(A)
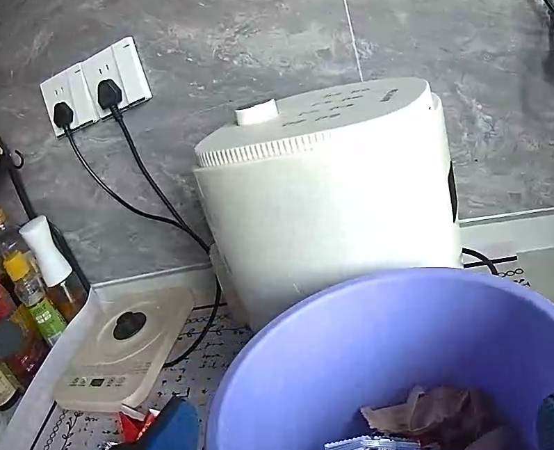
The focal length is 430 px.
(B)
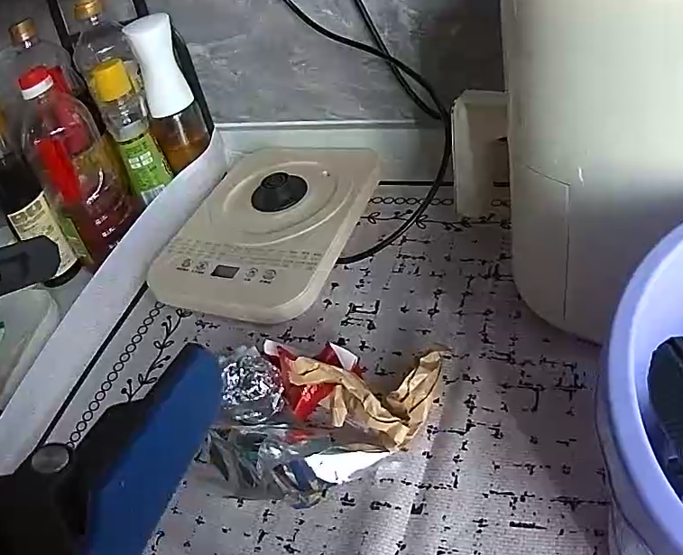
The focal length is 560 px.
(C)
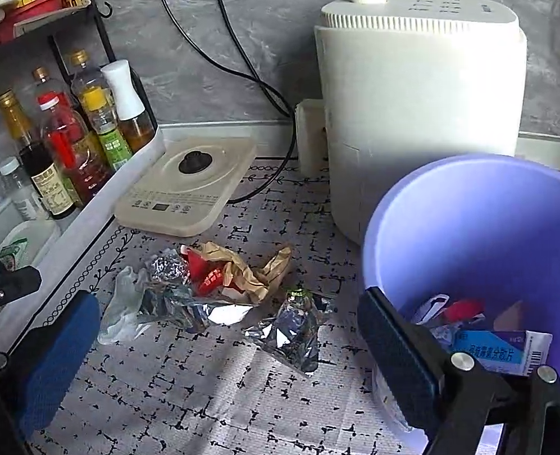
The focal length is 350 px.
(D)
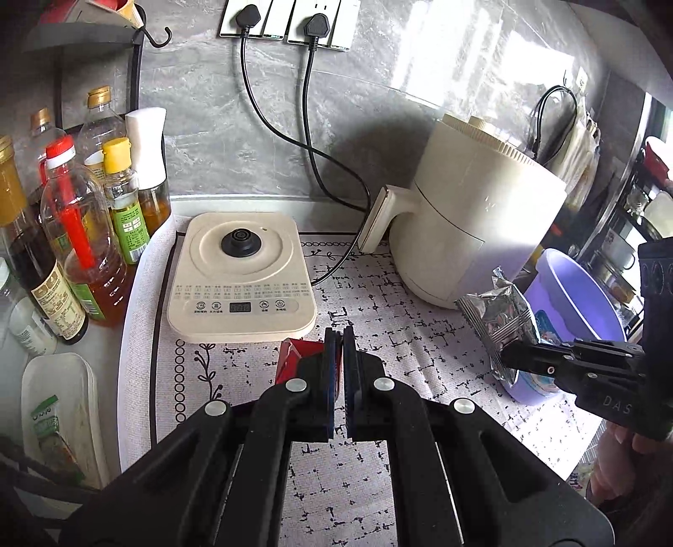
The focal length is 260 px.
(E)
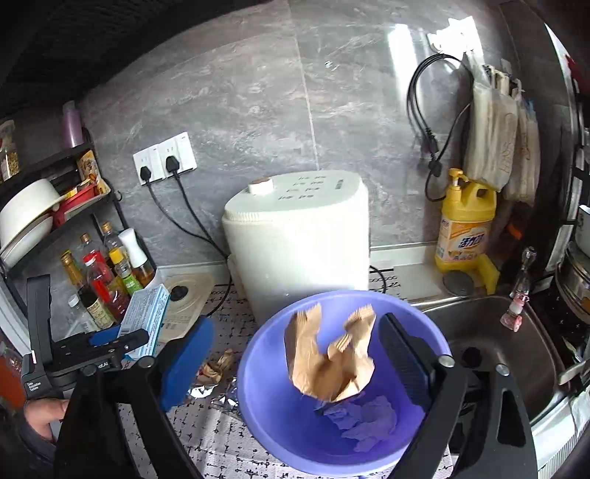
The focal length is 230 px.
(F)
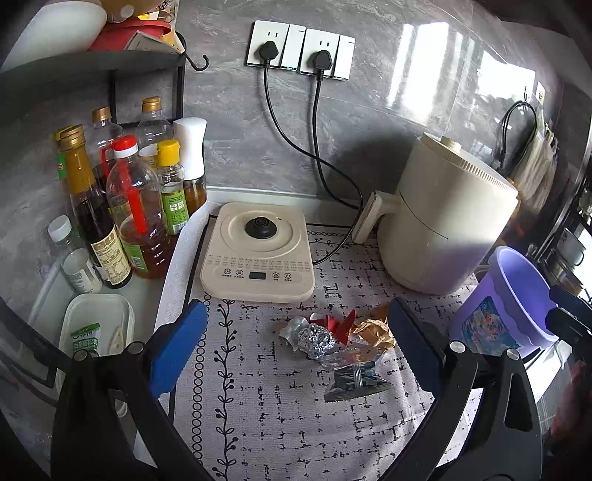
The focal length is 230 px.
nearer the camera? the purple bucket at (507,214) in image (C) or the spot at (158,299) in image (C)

the purple bucket at (507,214) in image (C)

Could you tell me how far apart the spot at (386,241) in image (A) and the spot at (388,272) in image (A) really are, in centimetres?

3.2 centimetres

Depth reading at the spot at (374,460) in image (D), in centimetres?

19.7 centimetres

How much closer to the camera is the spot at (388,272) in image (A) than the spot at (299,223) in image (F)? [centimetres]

17.3 centimetres

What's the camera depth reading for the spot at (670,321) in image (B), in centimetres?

19.9 centimetres

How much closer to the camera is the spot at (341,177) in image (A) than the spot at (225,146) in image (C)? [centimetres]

28.9 centimetres

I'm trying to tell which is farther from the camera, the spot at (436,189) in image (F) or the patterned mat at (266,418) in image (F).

the spot at (436,189) in image (F)

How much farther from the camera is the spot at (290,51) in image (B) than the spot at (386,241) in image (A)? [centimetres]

24.0 centimetres

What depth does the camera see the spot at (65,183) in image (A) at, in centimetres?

60.9 centimetres

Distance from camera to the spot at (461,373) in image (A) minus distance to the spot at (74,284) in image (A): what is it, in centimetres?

-38.0 centimetres

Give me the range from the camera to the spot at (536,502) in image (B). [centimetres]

29.0 centimetres

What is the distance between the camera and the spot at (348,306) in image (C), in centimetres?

34.3 centimetres

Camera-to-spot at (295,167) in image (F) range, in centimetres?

43.8 centimetres

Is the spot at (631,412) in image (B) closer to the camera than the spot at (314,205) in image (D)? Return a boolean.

true

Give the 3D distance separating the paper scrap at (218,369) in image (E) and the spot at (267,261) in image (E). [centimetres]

21.4 centimetres

